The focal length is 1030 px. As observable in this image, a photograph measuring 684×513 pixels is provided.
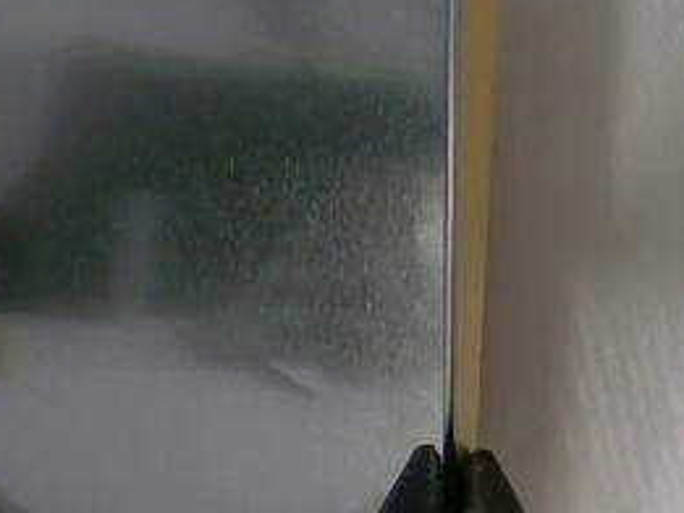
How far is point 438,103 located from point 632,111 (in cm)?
3.1

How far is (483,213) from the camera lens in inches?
6.62

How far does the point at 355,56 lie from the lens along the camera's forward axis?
0.559ft

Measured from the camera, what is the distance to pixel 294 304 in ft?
0.654

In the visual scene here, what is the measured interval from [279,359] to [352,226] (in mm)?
38

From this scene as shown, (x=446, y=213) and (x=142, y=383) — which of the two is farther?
(x=142, y=383)

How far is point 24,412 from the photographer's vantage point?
0.266 metres

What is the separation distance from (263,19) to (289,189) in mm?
30

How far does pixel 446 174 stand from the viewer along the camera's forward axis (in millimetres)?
167

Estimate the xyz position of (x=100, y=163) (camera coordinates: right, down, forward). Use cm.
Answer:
(-4.7, -1.8, 21.5)

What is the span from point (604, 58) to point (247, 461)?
0.385ft

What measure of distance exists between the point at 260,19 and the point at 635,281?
0.077 metres

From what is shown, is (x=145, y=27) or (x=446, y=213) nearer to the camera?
(x=446, y=213)

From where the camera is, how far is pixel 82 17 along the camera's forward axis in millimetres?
202

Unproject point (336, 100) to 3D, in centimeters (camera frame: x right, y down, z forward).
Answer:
(0.0, -2.6, 17.5)

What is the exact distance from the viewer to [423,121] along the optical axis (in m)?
0.167

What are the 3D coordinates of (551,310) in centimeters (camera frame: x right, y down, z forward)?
(3.7, 1.0, 18.0)

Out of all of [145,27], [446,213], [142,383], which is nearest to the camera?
[446,213]

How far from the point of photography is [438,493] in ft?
0.394

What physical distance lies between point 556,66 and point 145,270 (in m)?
0.099

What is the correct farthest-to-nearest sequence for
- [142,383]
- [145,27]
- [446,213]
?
[142,383]
[145,27]
[446,213]

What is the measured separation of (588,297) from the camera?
0.577 ft

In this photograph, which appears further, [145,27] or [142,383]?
[142,383]
